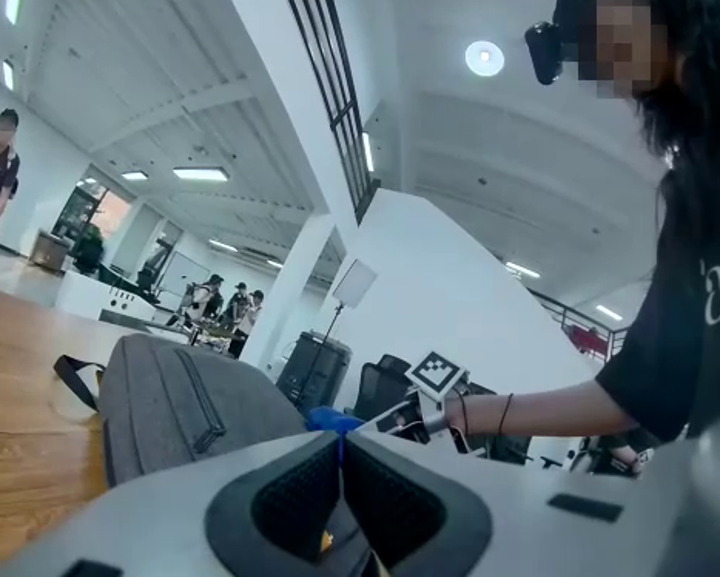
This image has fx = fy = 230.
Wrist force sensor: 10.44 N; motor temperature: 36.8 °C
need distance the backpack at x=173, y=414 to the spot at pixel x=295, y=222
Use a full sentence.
Between the backpack at x=173, y=414 and the spot at pixel x=295, y=222, the distance is 358cm.
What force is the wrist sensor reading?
10.44 N
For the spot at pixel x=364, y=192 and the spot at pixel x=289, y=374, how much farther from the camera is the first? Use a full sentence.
The extra depth of the spot at pixel x=364, y=192 over the spot at pixel x=289, y=374 is 184cm.
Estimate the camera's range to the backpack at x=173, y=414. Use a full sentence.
The backpack at x=173, y=414 sits 16cm from the camera.
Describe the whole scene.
A gripper's dark jaws are in the foreground, with a grey bag on a wooden surface just beyond them. A person in a dark top reaches in from the right, with a black-and-white square marker near their hand. Behind them is a large white room with ceiling lights, a railing and several people in the distance.
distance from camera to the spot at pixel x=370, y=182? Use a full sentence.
From the look of it, the spot at pixel x=370, y=182 is 419cm from the camera.
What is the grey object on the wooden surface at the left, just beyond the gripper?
It is a grey backpack with a zip on it.
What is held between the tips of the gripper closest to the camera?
Nothing clearly visible
